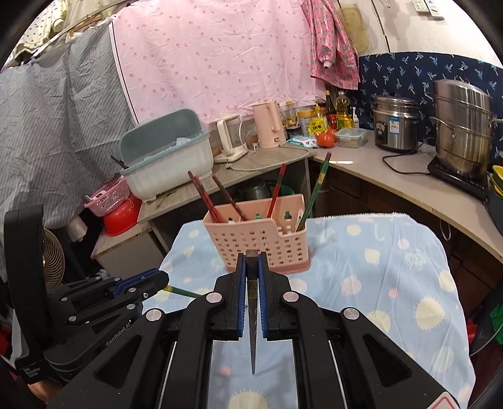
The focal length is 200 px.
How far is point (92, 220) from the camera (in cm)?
80.6
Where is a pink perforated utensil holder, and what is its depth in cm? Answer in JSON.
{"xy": [287, 250], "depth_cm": 35.7}
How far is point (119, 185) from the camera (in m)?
0.751
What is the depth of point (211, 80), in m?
0.836
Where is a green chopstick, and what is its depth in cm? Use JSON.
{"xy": [327, 158], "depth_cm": 30.5}
